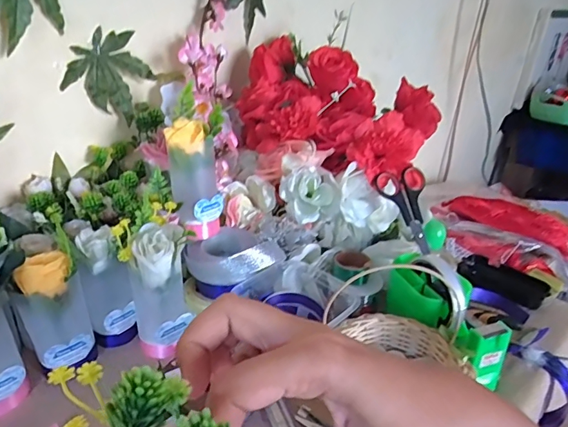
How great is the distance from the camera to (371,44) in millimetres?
919

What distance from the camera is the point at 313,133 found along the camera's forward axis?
583mm

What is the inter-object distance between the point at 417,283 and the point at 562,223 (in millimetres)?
736

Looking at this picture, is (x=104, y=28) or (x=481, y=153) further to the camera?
(x=481, y=153)

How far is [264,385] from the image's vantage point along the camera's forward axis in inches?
6.89

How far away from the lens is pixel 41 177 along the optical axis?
0.52 metres

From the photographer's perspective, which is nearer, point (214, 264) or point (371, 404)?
point (371, 404)

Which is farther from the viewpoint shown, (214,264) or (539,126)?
(539,126)

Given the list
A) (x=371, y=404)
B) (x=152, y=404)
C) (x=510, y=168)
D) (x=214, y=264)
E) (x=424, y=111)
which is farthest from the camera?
(x=510, y=168)

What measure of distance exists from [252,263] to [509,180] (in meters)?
1.53

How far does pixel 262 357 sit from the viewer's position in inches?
7.05

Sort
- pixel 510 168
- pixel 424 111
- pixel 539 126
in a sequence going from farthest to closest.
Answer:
pixel 510 168 → pixel 539 126 → pixel 424 111

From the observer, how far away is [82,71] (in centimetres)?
51.6

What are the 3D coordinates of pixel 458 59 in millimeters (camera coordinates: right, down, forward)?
(489, -434, 1273)

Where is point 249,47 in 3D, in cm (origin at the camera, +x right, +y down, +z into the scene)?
(-5.2, -25.4, 68.7)

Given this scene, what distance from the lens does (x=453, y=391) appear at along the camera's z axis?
0.675 feet

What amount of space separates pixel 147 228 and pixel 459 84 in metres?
1.16

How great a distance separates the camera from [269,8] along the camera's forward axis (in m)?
0.68

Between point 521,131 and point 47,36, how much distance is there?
5.000ft

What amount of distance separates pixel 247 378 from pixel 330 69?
0.49 metres

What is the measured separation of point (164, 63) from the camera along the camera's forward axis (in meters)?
0.59

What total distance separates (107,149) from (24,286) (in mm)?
221

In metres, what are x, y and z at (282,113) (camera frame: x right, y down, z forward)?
(-0.002, -0.133, 0.598)
